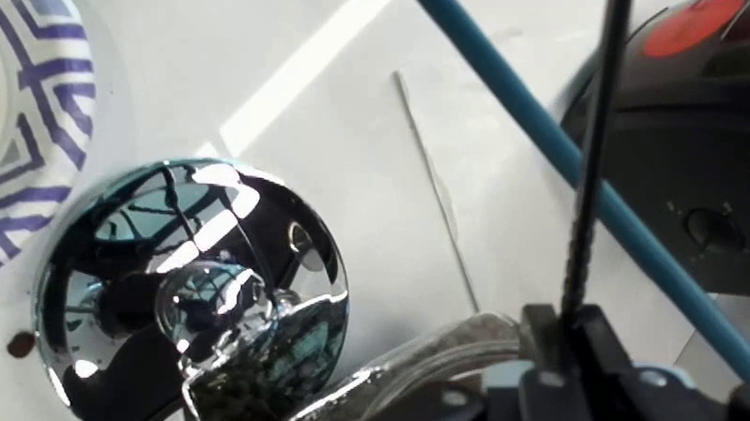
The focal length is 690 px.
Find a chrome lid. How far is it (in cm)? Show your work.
Pixel: (191, 288)
Edge pixels: (64, 403), (312, 209)
Span in the image = √((312 - 64)² + (403 - 209)²) = 315 px
Actual span ≈ 12.6 cm
Depth = focal length · actual span / span in the image = 690 · 12.6 / 315 = 27.6 cm
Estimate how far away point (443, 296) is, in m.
0.366
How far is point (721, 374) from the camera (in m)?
0.447
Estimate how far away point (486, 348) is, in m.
0.281
